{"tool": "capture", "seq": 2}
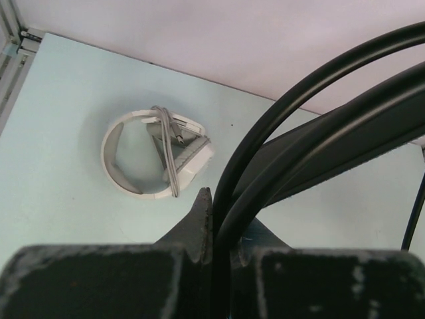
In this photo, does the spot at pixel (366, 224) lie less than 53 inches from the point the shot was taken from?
Yes.
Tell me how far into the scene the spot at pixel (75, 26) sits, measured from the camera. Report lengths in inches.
About 24.0 inches.
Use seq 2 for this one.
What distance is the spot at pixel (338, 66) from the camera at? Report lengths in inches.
Around 3.3 inches.
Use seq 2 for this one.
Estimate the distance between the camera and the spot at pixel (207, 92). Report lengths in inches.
That's 27.6 inches.
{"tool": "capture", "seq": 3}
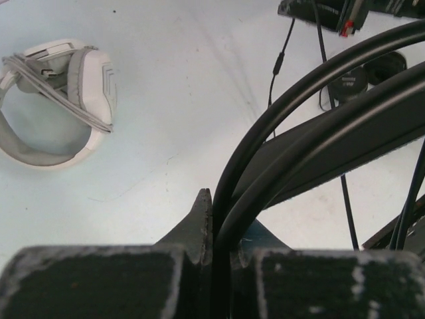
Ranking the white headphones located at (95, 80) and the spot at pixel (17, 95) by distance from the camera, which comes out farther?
The spot at pixel (17, 95) is the farther one.
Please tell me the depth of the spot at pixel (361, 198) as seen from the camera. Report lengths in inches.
19.7 inches.
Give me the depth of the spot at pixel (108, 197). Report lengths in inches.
Roughly 18.7 inches.
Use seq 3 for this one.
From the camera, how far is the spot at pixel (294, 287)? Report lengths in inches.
It's 1.2 inches away.
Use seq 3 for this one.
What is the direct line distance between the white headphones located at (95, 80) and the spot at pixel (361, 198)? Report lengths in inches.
It comes to 18.8 inches.
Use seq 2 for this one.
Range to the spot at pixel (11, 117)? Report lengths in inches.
About 21.3 inches from the camera.
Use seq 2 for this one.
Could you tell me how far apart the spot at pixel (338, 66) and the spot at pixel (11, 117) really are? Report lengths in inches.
It's about 24.2 inches.
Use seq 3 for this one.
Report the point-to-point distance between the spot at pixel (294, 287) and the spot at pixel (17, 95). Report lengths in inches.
Looks like 22.8 inches.
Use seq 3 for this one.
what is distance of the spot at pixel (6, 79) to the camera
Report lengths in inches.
16.1 inches, roughly.
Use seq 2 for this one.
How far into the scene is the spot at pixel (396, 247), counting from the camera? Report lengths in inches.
About 28.4 inches.
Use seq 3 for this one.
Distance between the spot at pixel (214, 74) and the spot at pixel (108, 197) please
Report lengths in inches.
It comes to 11.1 inches.
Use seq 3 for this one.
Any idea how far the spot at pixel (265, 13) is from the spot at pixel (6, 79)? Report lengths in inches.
I'd say 17.6 inches.
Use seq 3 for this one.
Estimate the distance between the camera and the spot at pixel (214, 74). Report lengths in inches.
Depth: 20.5 inches.
